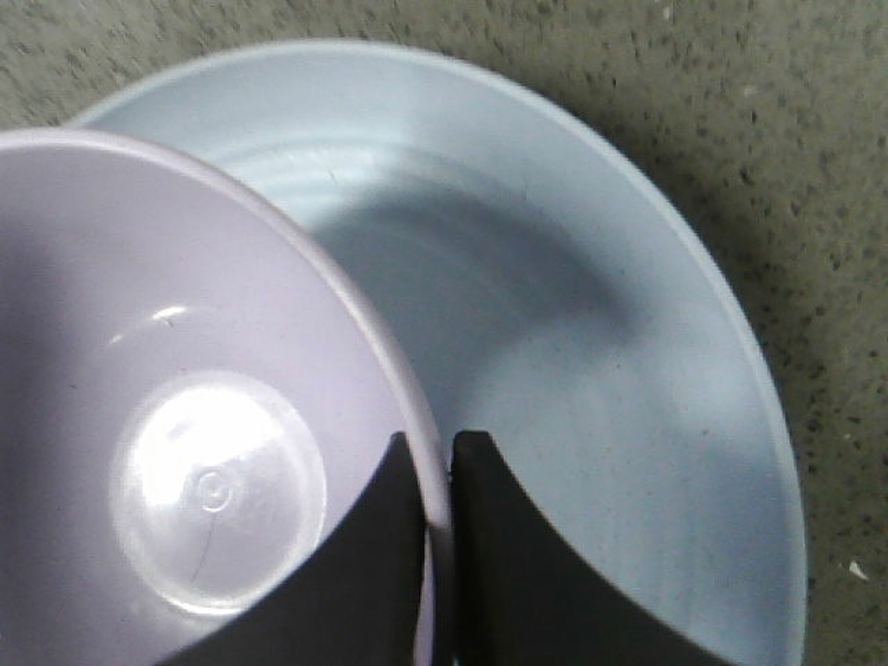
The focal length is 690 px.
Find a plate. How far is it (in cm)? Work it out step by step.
Location: (559, 311)
Edge pixels: (244, 50), (802, 527)
Span in the image = sqrt((802 - 244)**2 + (527 - 50)**2) = 734 px
Actual span ~ 16.1 cm
Depth = focal length * actual span / span in the image = 690 * 16.1 / 734 = 15.1 cm
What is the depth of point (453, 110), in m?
0.164
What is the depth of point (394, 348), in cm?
9.9
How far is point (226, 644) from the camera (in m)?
0.060
